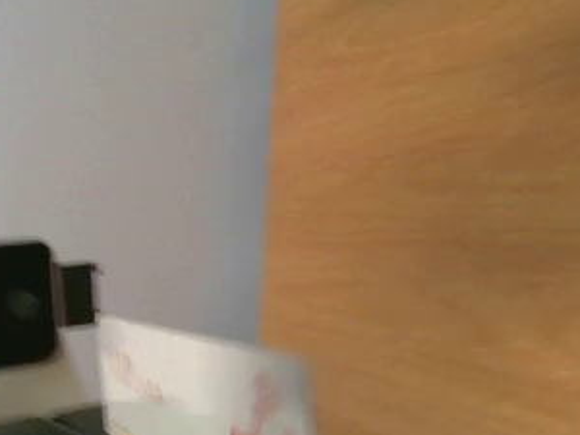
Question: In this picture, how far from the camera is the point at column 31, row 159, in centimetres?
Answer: 68.6 cm

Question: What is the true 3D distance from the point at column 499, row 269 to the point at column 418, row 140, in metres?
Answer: 0.113 m

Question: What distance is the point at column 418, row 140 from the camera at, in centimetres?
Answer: 49.0 cm

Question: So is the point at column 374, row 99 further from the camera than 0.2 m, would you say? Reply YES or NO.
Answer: YES

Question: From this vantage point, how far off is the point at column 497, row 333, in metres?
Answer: 0.409 m

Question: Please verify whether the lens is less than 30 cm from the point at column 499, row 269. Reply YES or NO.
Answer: NO

